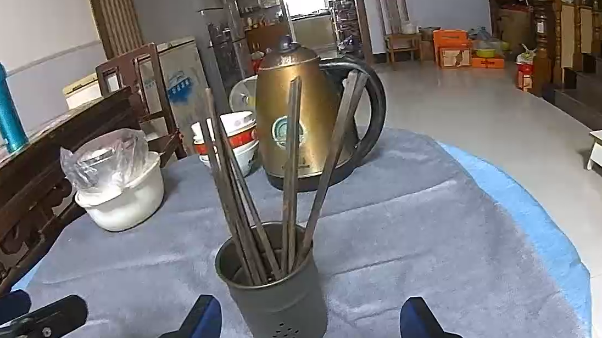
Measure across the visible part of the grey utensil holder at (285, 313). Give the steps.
Actual span ≈ 6.9 cm
Edge pixels: (236, 303), (320, 284)
Span in pixels = sqrt((320 - 236)^2 + (303 - 284)^2) = 86 px
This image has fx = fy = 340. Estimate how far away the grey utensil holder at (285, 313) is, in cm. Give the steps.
Depth = focal length * actual span / span in pixels = 340 * 6.9 / 86 = 27.3 cm
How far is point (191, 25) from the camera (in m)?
2.453
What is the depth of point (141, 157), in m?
0.538
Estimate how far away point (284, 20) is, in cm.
410.6
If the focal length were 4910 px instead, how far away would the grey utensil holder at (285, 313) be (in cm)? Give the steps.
Depth = focal length * actual span / span in pixels = 4910 * 6.9 / 86 = 393.9 cm
